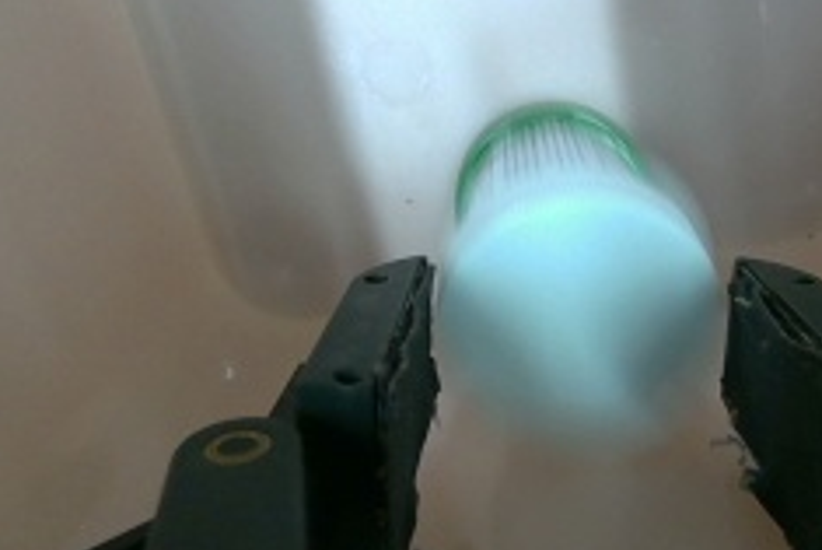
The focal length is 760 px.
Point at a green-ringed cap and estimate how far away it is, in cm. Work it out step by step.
Location: (575, 299)
Opposite edges: (450, 251), (713, 287)
Size in pixels = √((713 - 450)² + (287 - 251)²) = 265 px
True size ≈ 3.6 cm
Distance = focal length · true size / size in pixels = 760 · 3.6 / 265 = 10.3 cm
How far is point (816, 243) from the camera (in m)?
0.171
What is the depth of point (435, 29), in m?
0.149
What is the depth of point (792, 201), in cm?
16.6
